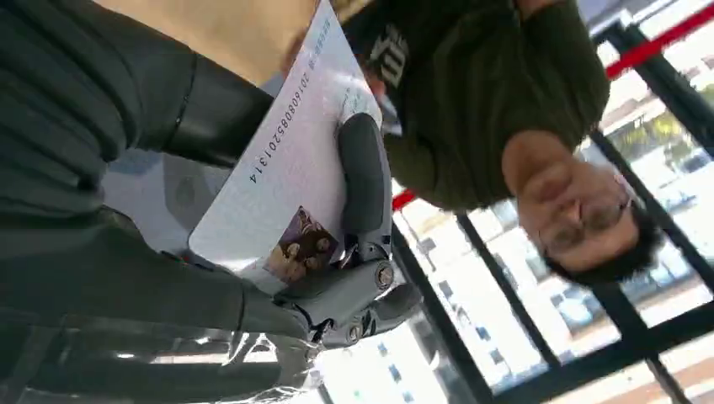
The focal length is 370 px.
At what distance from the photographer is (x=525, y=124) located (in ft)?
2.288

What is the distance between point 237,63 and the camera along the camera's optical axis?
1.798 ft

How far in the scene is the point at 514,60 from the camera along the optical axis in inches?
28.22

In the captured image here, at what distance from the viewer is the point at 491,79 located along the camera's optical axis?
0.729 m

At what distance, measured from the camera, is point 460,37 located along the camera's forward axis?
0.766 metres

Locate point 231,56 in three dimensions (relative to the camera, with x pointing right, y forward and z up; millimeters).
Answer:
(-186, 533, 217)

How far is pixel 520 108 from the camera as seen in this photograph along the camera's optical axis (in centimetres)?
70.4

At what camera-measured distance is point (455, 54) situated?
773 millimetres

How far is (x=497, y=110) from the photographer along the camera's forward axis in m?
0.722

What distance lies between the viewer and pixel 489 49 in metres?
0.737
